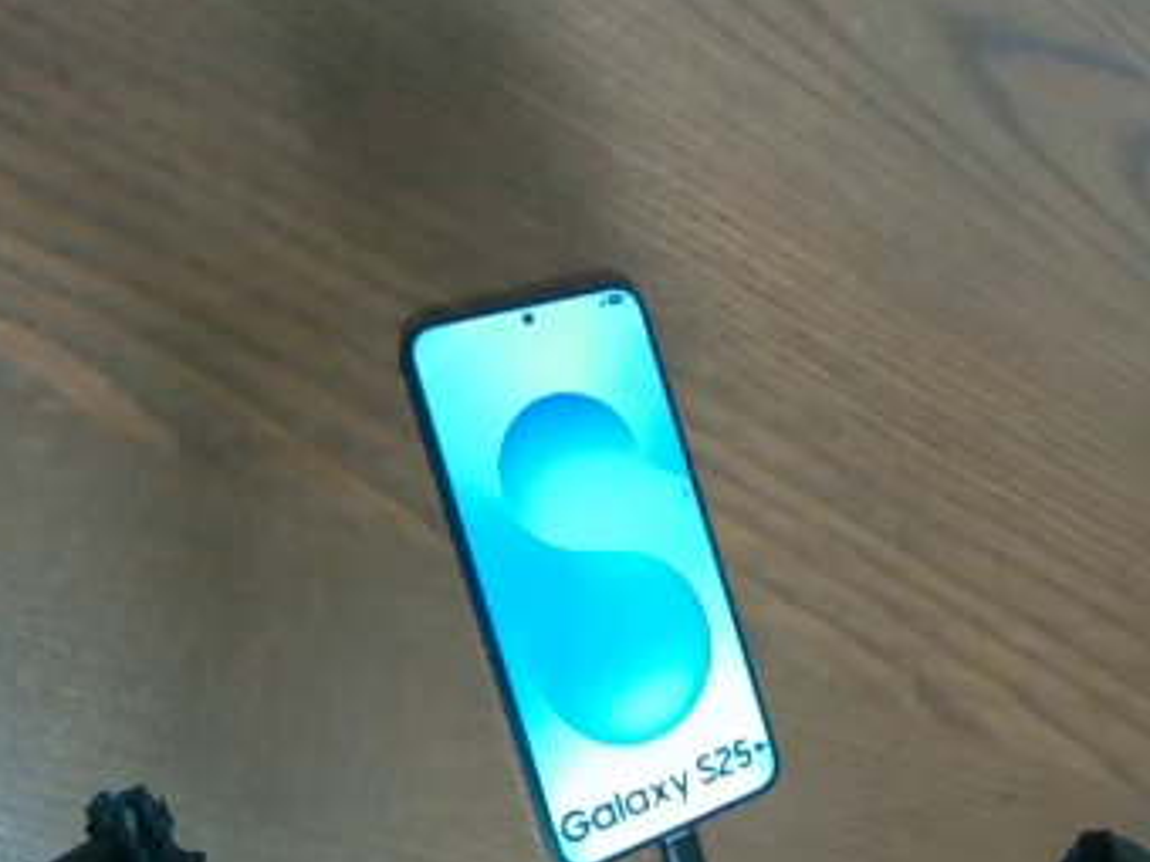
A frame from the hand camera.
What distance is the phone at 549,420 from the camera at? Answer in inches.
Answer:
12.2 in
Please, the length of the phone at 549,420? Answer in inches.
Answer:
6.2 in
